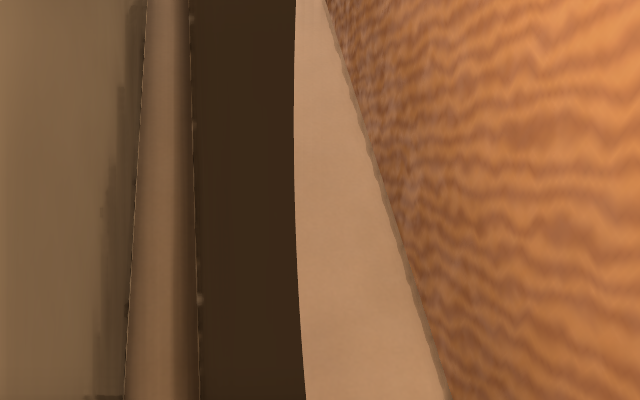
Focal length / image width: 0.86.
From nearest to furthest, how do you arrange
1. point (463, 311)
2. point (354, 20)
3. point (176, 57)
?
1. point (463, 311)
2. point (354, 20)
3. point (176, 57)

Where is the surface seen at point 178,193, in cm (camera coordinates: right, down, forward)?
(-24.8, -1.1, 96.7)

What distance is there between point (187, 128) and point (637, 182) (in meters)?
0.83

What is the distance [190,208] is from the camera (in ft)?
3.12

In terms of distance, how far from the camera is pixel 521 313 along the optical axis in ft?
1.91

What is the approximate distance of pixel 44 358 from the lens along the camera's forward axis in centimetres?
35.9

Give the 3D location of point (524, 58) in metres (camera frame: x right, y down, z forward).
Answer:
(0.209, -0.144, 0.564)

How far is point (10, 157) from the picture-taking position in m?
0.30

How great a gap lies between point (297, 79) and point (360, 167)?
286 mm

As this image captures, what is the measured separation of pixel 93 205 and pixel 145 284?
319 mm

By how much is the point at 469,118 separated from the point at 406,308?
1.136 ft

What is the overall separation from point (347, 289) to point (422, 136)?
0.891ft

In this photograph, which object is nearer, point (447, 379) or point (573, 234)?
point (573, 234)

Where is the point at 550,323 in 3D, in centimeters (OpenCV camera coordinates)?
(22.3, 11.9, 53.4)

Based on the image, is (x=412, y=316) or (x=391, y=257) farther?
(x=391, y=257)

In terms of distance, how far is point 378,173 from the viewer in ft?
3.54

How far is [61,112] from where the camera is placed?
42.4cm

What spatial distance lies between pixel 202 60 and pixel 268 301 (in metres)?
0.14

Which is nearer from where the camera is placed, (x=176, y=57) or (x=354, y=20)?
(x=354, y=20)

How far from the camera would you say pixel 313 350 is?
0.81 m

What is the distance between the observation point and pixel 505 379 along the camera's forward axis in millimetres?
614

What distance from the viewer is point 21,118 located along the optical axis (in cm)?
32.3

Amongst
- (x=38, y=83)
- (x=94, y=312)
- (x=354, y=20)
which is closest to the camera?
(x=38, y=83)
